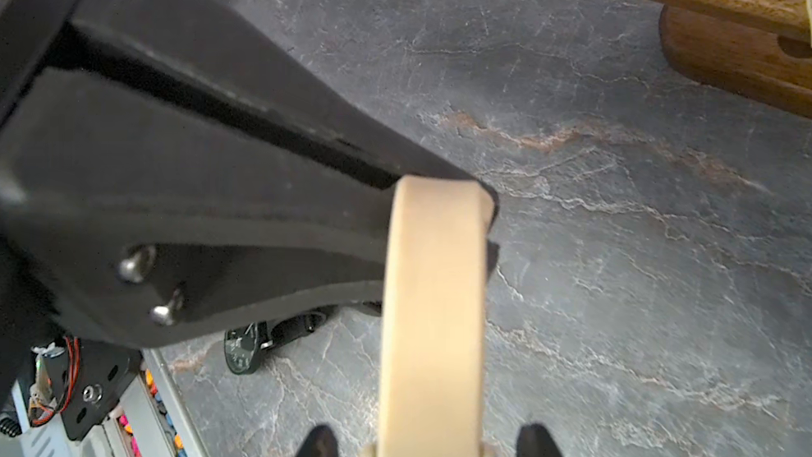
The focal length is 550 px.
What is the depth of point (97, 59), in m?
0.089
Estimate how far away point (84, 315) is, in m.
0.099
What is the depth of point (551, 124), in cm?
30.6
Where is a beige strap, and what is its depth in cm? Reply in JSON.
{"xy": [435, 275], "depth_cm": 8.1}
